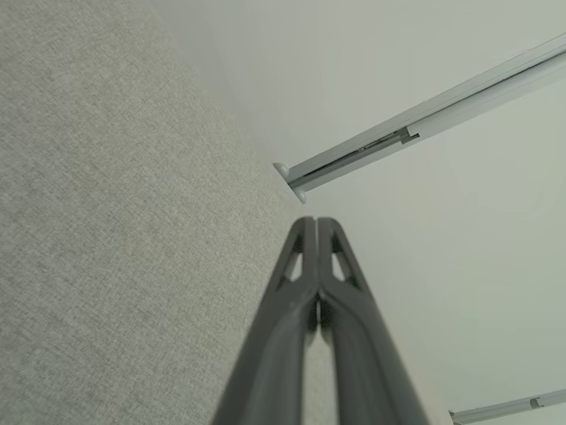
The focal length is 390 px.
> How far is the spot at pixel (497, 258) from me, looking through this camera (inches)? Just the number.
34.6
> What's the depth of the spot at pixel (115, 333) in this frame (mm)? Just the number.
194
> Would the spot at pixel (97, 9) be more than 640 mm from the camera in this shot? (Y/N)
N
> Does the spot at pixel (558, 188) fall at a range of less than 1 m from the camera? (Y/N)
Y
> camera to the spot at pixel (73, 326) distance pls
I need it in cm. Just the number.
17.9
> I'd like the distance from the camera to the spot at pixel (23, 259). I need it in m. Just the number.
0.173
